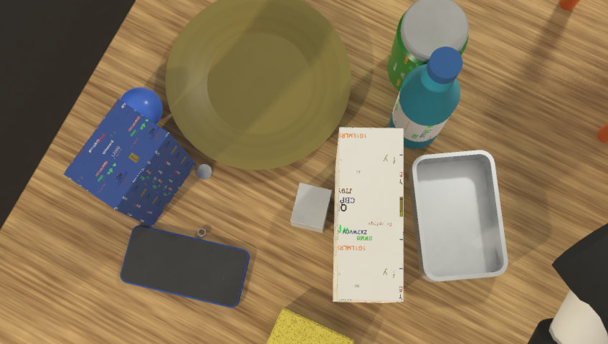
(1) I want the one farther from the camera, the point at (383, 34) or the jar near (426, 36).
Solution: The point at (383, 34).
(2) Straight-line distance, the block near (310, 207) to the box near (368, 216)? Roughly is fine. Say it as you would aloud.
Solution: Eighteen centimetres.
(3) How far is the phone near (185, 266) located from the jar near (426, 36)? Roughly is fine. Say it as you would aloud.
Solution: Thirty-eight centimetres.
(4) how far between the point at (267, 140) and the point at (212, 285)
Roughly is fine. Say it as you would aloud.
Solution: Eighteen centimetres.
(5) Which lies at a shorter distance from the camera: the box near (368, 216) or the phone near (185, 266)?
Solution: The box.
(6) distance camera the point at (312, 206)
Roughly is fine. Say it as you would aloud.
Solution: Eighty-three centimetres.
(7) I'd like the distance from the camera to the point at (472, 213). Roughly is fine. Say it as you would aloud.
Solution: Eighty-seven centimetres.
(8) Say the depth of the block near (310, 207). Roughly is fine. Say it as you would aloud.
Solution: Eighty-three centimetres.
